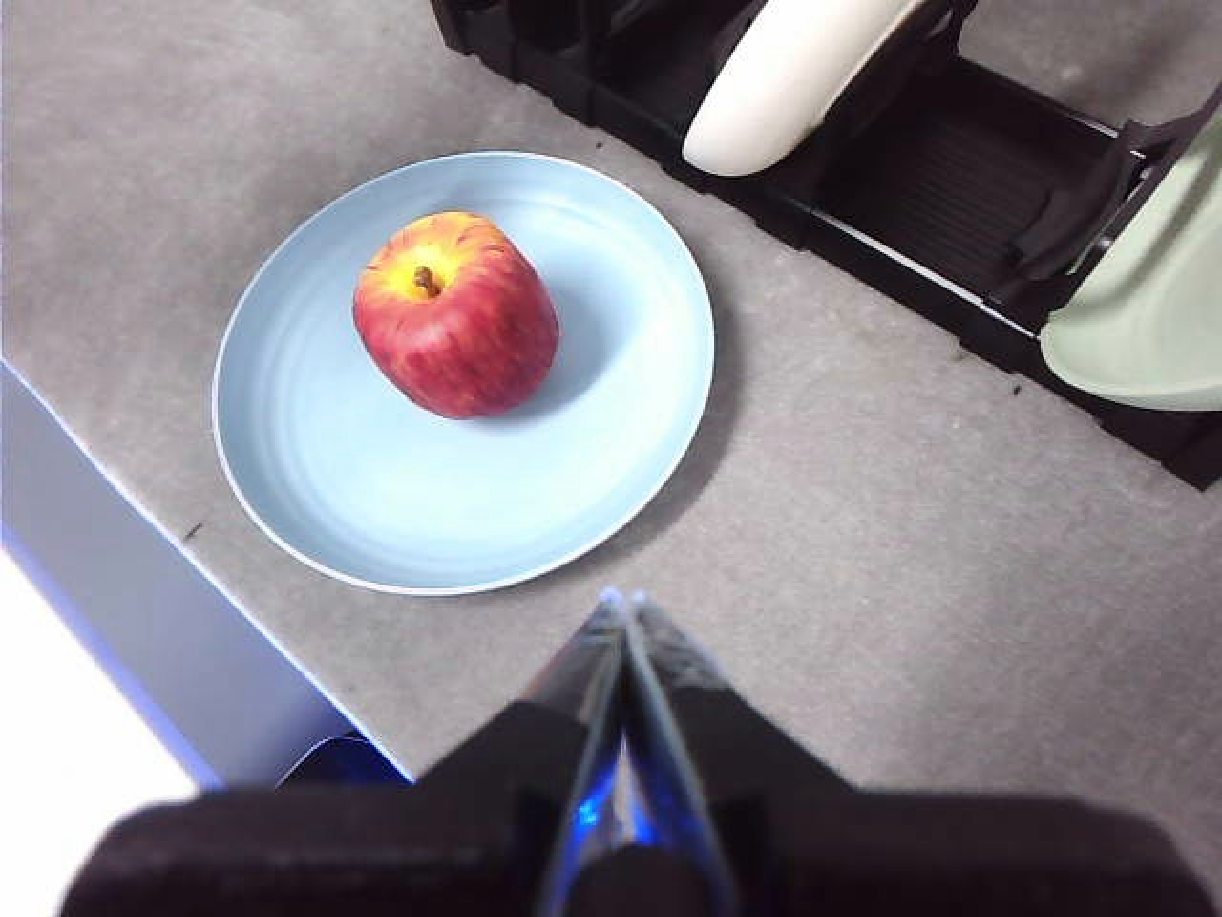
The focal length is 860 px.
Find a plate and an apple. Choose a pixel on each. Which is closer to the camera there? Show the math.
Plate: at (449, 501), depth ≈ 33.6 cm
Apple: at (455, 316), depth ≈ 29.4 cm
Depths: 29.4 < 33.6
Closer to the camera: apple
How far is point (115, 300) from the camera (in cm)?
40.0
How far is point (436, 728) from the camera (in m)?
0.308
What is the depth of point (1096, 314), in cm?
31.4
